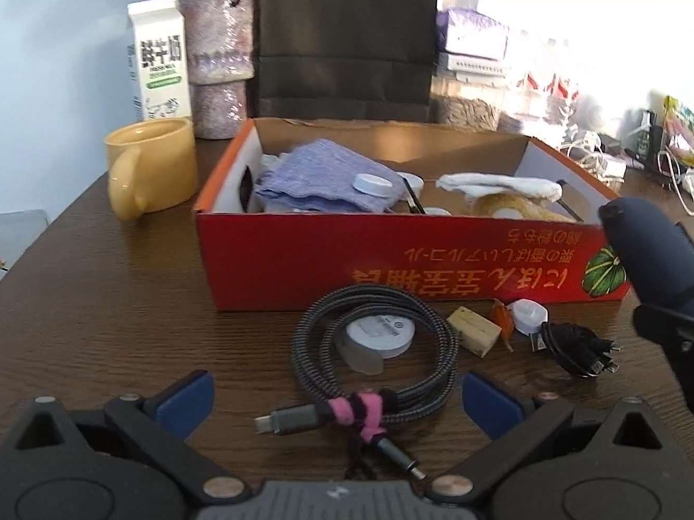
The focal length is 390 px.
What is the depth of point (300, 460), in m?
0.164
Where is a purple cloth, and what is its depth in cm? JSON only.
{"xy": [314, 179], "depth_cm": 27.7}
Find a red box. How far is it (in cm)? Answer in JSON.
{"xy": [264, 262], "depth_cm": 21.9}
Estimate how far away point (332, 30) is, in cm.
47.5
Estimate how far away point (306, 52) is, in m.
0.491
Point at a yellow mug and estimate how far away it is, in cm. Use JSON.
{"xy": [151, 156], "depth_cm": 32.1}
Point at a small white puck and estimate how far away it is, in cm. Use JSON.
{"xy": [368, 184], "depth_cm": 28.0}
